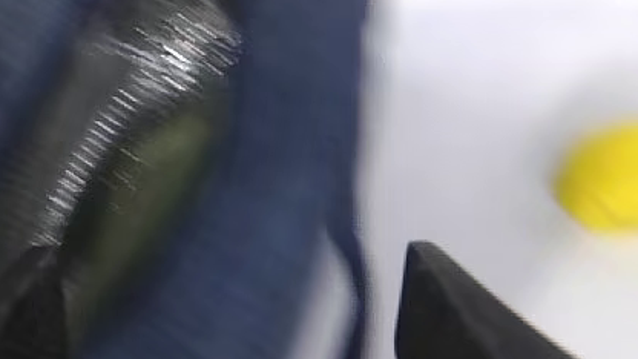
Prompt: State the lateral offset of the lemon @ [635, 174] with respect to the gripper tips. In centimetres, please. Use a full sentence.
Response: To be in line with the lemon @ [635, 174], the fingertips should slide 19.8 cm right.

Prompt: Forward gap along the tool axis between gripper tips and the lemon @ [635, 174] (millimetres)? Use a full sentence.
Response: Looking down the gripper's axis, the fingertips are behind the lemon @ [635, 174] by 214 mm.

